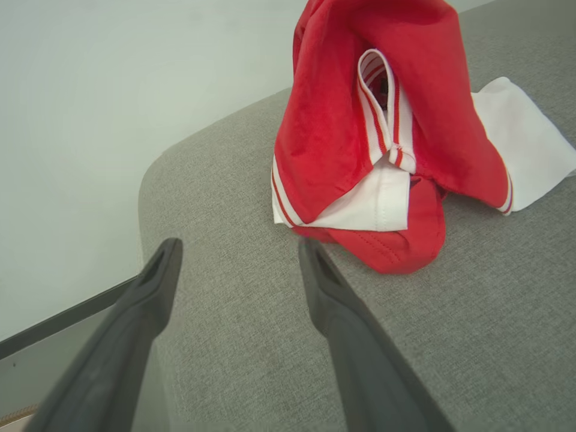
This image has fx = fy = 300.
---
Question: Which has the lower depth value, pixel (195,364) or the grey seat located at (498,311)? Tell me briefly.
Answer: The grey seat located at (498,311) is closer to the camera.

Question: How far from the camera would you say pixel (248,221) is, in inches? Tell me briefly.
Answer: I'd estimate 9.9 inches.

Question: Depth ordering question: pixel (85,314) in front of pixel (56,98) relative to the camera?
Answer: No.

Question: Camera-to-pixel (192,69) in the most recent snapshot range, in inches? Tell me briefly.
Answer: Depth: 18.2 inches.

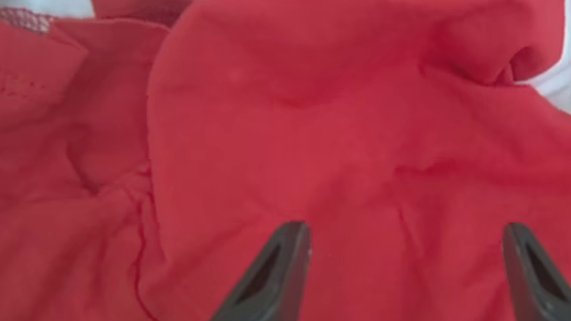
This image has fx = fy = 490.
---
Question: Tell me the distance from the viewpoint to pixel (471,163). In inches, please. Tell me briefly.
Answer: Somewhere near 5.8 inches.

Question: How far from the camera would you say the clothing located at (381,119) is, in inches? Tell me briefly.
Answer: The clothing located at (381,119) sits about 5.9 inches away.

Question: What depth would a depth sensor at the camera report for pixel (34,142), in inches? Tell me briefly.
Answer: It's 5.9 inches away.

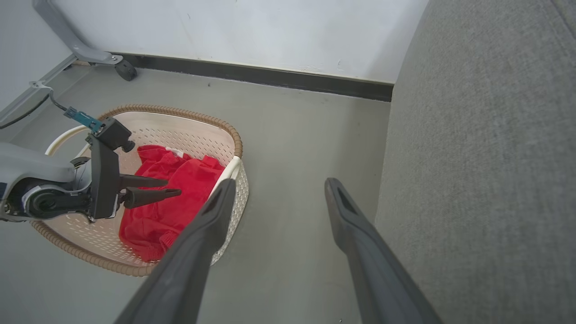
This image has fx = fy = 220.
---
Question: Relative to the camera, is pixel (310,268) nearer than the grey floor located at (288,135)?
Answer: Yes.

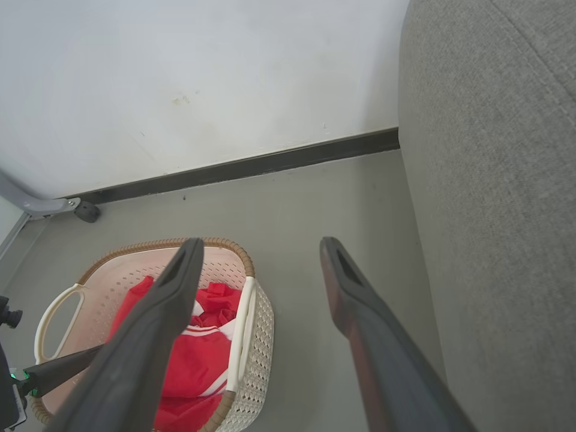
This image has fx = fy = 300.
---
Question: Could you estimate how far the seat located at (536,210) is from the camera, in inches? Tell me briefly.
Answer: Its depth is about 4.7 inches.

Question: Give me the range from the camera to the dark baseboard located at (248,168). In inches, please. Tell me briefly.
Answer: It's 25.4 inches away.

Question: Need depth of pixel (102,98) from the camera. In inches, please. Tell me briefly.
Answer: It's 21.5 inches away.

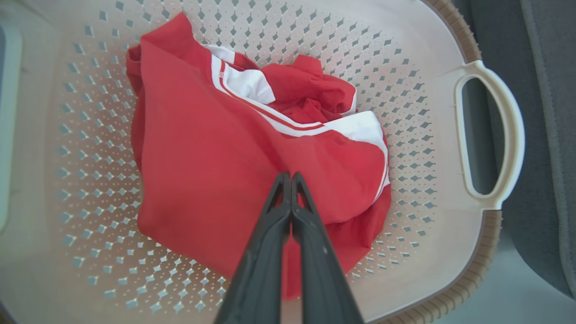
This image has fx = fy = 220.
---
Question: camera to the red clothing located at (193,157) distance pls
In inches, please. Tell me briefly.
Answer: Depth: 5.7 inches.

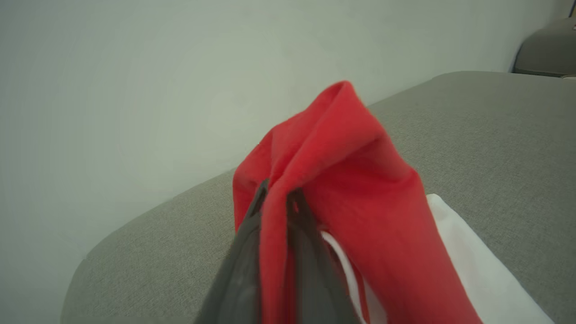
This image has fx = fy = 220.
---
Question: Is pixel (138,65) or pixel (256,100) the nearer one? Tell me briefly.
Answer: Pixel (138,65) is closer to the camera.

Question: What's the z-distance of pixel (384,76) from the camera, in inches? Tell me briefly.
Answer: The depth is 19.8 inches.

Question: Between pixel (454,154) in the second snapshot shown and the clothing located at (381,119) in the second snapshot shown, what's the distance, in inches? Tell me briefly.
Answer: Roughly 1.0 inches.

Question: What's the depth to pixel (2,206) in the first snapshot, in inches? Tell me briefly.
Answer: Roughly 17.7 inches from the viewpoint.

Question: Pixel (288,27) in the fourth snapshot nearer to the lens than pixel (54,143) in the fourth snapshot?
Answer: Yes.

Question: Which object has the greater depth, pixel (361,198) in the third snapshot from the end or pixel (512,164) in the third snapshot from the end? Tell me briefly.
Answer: I'd go with pixel (361,198) in the third snapshot from the end.

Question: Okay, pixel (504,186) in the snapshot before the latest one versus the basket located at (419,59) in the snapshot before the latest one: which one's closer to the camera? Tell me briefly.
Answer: The closer one is pixel (504,186) in the snapshot before the latest one.

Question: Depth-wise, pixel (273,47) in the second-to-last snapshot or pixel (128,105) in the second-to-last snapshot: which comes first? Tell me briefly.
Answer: It's pixel (128,105) in the second-to-last snapshot.

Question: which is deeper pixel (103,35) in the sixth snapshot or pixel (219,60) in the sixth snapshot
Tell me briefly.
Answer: Pixel (219,60) in the sixth snapshot is the more distant one.

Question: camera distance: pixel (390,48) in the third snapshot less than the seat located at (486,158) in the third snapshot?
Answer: No.

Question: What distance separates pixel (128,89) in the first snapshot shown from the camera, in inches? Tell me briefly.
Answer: Somewhere near 17.3 inches.

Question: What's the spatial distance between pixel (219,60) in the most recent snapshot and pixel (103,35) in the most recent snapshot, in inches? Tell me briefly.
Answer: Approximately 5.7 inches.

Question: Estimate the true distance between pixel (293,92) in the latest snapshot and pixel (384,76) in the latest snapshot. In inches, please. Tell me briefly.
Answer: Looks like 9.4 inches.

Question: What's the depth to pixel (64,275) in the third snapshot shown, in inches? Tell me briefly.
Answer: Approximately 15.8 inches.

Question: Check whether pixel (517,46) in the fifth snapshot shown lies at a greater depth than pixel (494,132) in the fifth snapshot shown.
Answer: No.

